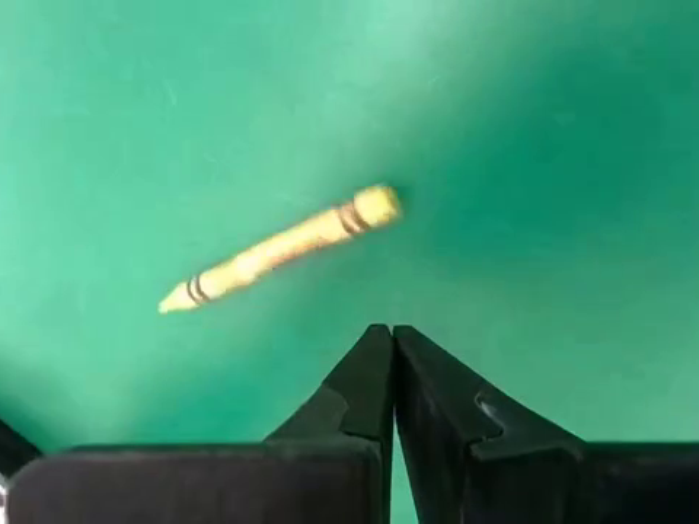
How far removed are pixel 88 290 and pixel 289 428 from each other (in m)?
0.16

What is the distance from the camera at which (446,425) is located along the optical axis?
6.5 centimetres

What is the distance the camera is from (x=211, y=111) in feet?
0.46

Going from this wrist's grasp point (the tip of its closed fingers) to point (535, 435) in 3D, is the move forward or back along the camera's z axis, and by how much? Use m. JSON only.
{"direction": "back", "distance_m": 0.051}

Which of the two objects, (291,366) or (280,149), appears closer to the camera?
(280,149)

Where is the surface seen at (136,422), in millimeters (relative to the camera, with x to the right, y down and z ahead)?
(-98, 74, 214)

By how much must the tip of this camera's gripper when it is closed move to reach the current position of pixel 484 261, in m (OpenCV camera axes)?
(0.028, -0.020, 0.022)

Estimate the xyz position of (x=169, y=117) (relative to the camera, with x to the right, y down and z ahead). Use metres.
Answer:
(-0.055, -0.045, 0.145)

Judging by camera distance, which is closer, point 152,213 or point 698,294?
point 698,294

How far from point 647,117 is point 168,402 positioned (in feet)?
0.65

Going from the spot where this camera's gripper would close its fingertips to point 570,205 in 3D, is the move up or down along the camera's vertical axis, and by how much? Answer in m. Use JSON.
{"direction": "up", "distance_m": 0.034}

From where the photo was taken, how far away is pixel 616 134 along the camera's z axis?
10.9 cm

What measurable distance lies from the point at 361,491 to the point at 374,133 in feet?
0.34

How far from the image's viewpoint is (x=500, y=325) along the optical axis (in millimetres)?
139

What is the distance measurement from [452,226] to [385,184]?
22 mm

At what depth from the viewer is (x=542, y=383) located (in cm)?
14.2

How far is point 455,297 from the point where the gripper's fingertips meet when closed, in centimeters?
3.9

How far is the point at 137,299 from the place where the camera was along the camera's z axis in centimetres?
18.3

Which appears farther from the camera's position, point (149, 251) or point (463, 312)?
point (149, 251)

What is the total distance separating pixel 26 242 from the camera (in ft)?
0.62

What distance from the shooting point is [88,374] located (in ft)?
0.69

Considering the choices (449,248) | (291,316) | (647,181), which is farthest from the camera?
(291,316)

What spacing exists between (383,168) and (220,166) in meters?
0.05

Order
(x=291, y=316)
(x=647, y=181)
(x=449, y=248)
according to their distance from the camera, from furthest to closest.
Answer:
(x=291, y=316) > (x=449, y=248) > (x=647, y=181)

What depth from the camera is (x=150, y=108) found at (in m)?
0.14

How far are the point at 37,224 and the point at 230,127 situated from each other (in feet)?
0.33

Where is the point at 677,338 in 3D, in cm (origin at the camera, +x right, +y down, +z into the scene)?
(8.7, 2.0, 12.4)
